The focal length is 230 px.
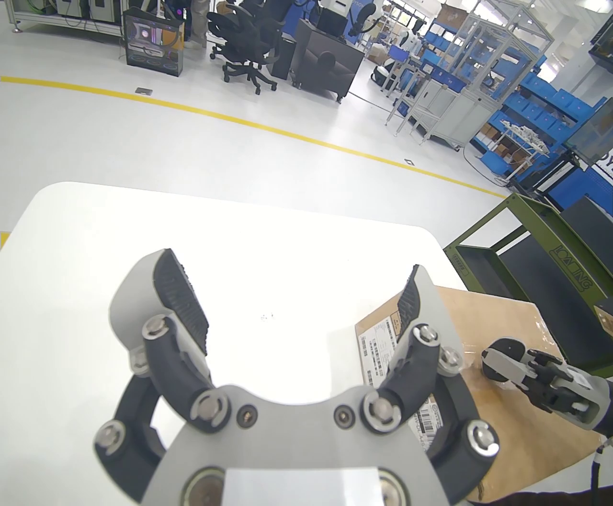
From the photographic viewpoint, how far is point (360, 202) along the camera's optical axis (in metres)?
1.95

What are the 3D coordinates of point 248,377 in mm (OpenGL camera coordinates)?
(-74, -179, -335)

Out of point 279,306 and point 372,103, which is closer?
point 279,306

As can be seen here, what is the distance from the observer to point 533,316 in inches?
15.45

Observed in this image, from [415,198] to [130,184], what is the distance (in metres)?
2.48

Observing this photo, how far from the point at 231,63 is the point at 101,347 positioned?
3.22 meters

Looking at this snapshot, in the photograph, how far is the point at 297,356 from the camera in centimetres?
37.7

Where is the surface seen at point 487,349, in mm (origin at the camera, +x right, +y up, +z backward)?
(235, -116, -272)

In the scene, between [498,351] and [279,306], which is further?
[279,306]

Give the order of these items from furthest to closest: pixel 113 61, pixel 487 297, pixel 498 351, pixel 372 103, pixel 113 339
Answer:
pixel 372 103
pixel 113 61
pixel 487 297
pixel 113 339
pixel 498 351

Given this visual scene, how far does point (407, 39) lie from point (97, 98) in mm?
6421

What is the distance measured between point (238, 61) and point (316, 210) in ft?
7.06

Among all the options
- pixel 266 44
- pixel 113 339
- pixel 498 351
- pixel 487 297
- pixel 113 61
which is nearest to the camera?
pixel 498 351

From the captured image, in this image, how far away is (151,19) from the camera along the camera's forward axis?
181.8 cm

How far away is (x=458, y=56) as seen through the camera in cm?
368.5

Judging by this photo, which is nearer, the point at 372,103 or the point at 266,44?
the point at 266,44

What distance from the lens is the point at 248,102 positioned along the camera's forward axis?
7.656ft

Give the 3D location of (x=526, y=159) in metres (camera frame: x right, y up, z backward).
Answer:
(4.106, 1.739, -3.814)

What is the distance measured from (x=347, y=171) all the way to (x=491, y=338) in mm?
2109

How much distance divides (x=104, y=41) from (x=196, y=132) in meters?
1.83

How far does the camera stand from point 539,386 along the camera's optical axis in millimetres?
218

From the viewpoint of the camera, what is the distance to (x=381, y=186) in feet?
7.47

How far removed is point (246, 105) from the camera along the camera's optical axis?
7.480 ft
